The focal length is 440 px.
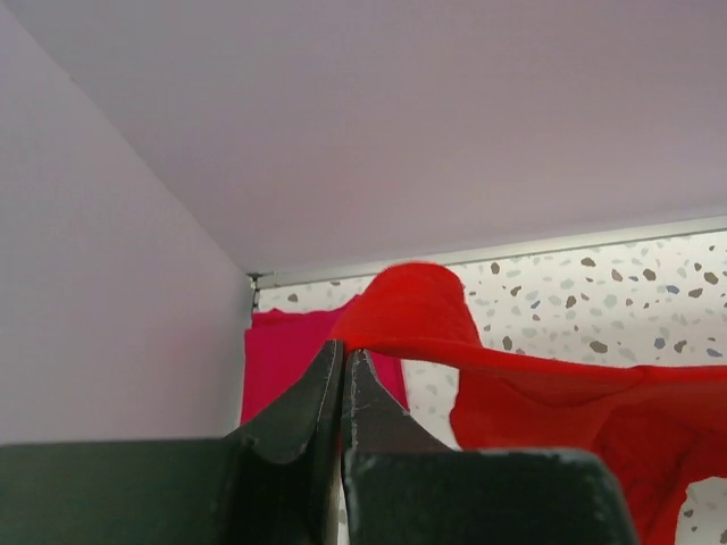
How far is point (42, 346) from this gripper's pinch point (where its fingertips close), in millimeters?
377

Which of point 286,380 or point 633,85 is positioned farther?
point 286,380

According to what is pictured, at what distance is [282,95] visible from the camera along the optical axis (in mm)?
470

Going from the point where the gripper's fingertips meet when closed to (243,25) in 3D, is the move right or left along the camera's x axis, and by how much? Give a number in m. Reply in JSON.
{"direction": "left", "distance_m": 0.110}

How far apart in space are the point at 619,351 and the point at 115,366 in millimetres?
596

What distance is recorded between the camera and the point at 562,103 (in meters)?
0.472

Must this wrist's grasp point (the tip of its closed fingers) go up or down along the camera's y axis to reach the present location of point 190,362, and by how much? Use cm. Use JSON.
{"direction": "down", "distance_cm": 9.3}

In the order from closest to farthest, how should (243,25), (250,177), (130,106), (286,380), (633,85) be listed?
(243,25) < (633,85) < (130,106) < (250,177) < (286,380)

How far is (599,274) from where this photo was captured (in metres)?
0.615

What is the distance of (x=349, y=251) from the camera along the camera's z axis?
2.331 feet

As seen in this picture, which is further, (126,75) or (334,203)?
(334,203)

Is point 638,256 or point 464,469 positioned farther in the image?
point 638,256

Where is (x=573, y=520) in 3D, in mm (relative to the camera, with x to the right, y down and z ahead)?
(14, 17, 30)

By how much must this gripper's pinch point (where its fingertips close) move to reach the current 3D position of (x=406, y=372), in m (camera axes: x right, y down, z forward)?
(0.057, 0.109, 0.462)

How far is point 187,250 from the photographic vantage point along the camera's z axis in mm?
623

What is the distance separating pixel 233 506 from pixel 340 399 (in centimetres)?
6.4

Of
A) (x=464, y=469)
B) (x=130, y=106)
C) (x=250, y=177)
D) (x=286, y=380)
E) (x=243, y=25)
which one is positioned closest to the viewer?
(x=464, y=469)

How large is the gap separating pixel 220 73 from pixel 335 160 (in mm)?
161

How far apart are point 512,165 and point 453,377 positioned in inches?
11.19

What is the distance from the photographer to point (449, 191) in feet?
1.932

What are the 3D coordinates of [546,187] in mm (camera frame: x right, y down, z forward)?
(231, -116, 579)

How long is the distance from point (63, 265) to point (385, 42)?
0.376 metres

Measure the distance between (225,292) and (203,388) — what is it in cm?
16.1

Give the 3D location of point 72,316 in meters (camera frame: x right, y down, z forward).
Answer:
(-0.290, 0.039, 0.425)

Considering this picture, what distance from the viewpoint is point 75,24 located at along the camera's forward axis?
16.13 inches

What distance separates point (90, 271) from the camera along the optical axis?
0.453 m

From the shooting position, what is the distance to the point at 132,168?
0.533 meters
